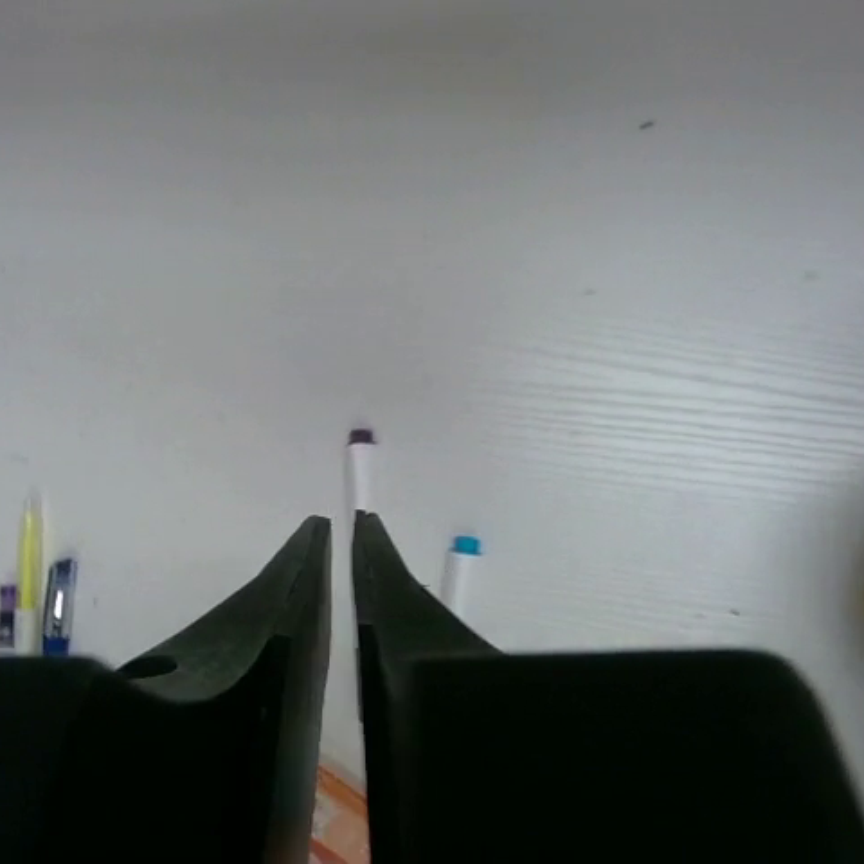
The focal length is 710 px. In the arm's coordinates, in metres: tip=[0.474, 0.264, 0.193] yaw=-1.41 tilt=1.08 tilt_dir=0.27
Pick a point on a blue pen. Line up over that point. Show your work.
Blue pen: pixel (63, 575)
Spot straight below the gripper: (434, 551)
Error right in the picture ≈ -0.171 m
Error up in the picture ≈ -0.009 m
Picture right, in the arm's axes = (cos(yaw), sin(yaw)) = (cos(-1.41), sin(-1.41)) = (0.160, -0.987)
Picture up, in the arm's axes = (-sin(yaw), cos(yaw)) = (0.987, 0.160)
Move = error right × picture right + error up × picture up = -0.171 × (0.160, -0.987) + (-0.009) × (0.987, 0.160) = (-0.036, 0.167) m
New position = tip + move = (0.474, 0.264) + (-0.036, 0.167) = (0.438, 0.431) m
Length of the move = √((-0.036)² + 0.167²) = 0.171 m
Lined up to begin with (within 0.02 m)? 0.171 ≥ 0.02, so no
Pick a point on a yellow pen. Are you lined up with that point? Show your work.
Yellow pen: pixel (27, 620)
Spot straight below the gripper: (434, 551)
Error right in the picture ≈ -0.188 m
Error up in the picture ≈ -0.029 m
Picture right, in the arm's axes = (cos(yaw), sin(yaw)) = (cos(-1.41), sin(-1.41)) = (0.160, -0.987)
Picture up, in the arm's axes = (-sin(yaw), cos(yaw)) = (0.987, 0.160)
Move = error right × picture right + error up × picture up = -0.188 × (0.160, -0.987) + (-0.029) × (0.987, 0.160) = (-0.059, 0.181) m
New position = tip + move = (0.474, 0.264) + (-0.059, 0.181) = (0.415, 0.445) m
Length of the move = √((-0.059)² + 0.181²) = 0.190 m
Lined up (within 0.02 m)? 0.190 ≥ 0.02, so no
